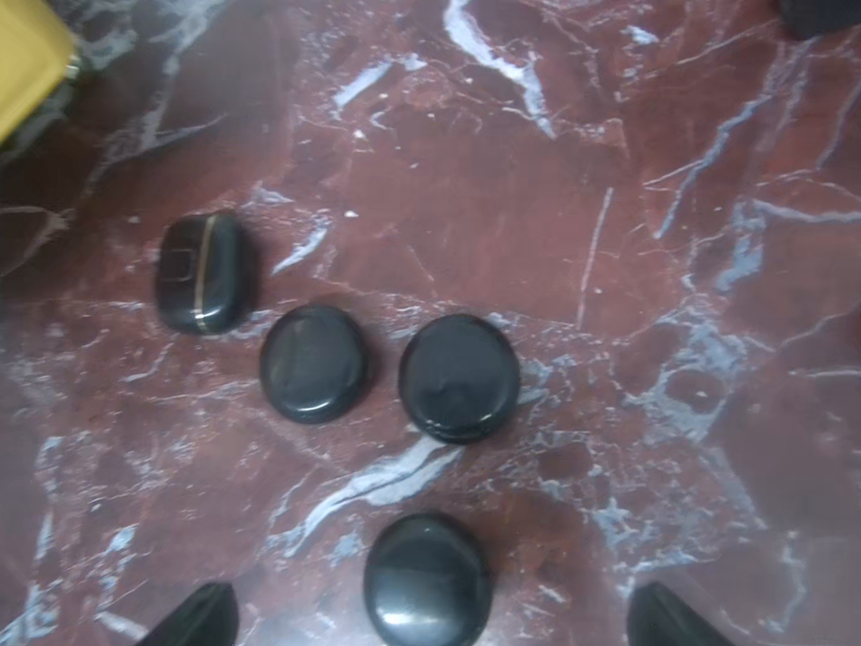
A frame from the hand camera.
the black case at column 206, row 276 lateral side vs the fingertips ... Left.
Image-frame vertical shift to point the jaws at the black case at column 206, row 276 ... Up.
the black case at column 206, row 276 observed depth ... 19 cm.
